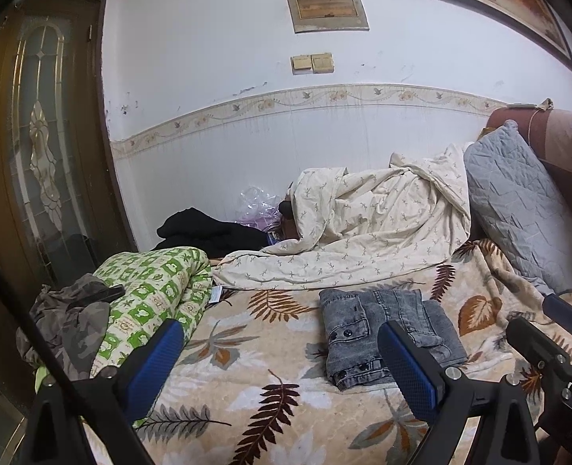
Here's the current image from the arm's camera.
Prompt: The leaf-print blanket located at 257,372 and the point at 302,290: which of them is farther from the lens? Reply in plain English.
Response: Of the leaf-print blanket located at 257,372 and the point at 302,290, the one sitting further away is the point at 302,290.

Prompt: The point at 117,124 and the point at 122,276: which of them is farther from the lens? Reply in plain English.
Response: Of the point at 117,124 and the point at 122,276, the one sitting further away is the point at 117,124.

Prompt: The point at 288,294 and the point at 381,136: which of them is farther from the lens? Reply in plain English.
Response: Of the point at 288,294 and the point at 381,136, the one sitting further away is the point at 381,136.

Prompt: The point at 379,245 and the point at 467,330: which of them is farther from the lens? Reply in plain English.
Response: Of the point at 379,245 and the point at 467,330, the one sitting further away is the point at 379,245.

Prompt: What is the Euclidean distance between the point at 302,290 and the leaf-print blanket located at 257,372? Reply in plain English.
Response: The distance from the point at 302,290 to the leaf-print blanket located at 257,372 is 26.6 centimetres.

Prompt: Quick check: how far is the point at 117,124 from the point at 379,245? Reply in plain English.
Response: The actual distance between the point at 117,124 and the point at 379,245 is close to 135.2 centimetres.

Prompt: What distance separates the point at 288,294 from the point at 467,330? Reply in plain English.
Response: The distance from the point at 288,294 to the point at 467,330 is 43.5 centimetres.

